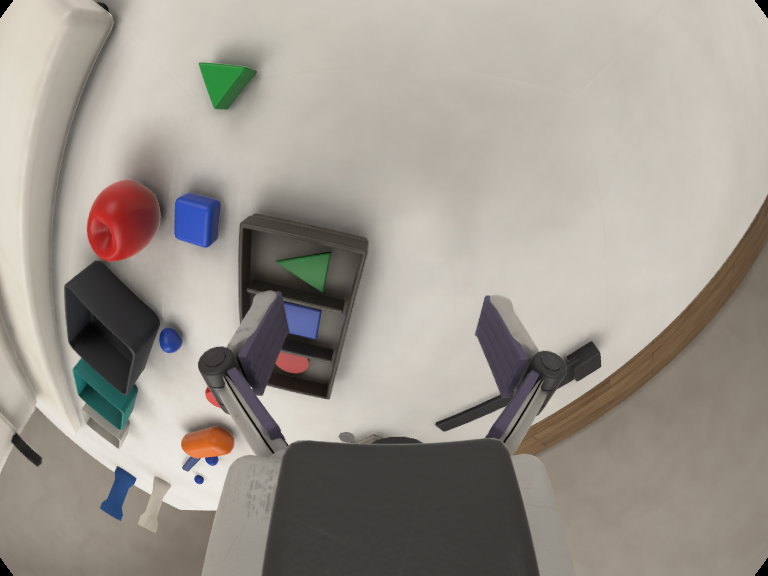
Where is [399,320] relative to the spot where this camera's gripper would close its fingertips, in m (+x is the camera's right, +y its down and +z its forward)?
(0.011, 0.010, 0.054)

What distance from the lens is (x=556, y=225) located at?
153mm

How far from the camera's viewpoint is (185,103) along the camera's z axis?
0.109m

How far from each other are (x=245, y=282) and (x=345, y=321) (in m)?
0.065

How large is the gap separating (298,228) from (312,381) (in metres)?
0.130

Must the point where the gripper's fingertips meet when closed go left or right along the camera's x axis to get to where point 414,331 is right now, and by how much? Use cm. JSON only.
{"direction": "right", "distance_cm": 2.2}

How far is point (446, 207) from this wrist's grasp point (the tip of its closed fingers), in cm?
6.8

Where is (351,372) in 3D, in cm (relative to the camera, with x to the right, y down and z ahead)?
(-2.6, 6.7, 21.8)

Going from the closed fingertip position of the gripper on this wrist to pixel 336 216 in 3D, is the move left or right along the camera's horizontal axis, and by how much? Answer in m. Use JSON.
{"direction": "left", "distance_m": 0.026}

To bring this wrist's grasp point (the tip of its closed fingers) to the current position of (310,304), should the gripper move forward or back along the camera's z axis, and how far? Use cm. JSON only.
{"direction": "forward", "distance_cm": 2.5}

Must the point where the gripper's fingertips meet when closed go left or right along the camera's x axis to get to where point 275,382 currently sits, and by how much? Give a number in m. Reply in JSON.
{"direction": "left", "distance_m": 0.085}

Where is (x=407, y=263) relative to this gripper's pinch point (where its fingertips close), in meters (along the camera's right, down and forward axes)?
(0.014, -0.027, 0.032)

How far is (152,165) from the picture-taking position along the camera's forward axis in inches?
4.95

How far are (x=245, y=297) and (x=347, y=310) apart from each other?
0.215 ft

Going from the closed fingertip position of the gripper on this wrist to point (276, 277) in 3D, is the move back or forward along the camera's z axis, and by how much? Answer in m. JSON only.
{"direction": "forward", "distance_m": 0.028}

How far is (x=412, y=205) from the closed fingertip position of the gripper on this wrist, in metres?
0.061

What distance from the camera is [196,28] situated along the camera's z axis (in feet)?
0.277

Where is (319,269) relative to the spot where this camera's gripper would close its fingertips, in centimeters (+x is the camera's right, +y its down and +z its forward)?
(-3.7, -2.3, 2.3)

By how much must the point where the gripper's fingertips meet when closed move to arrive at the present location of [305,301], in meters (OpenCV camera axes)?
(-0.045, -0.004, 0.025)

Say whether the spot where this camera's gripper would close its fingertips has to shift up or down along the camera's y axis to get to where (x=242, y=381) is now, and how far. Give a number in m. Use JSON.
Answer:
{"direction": "down", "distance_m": 0.018}
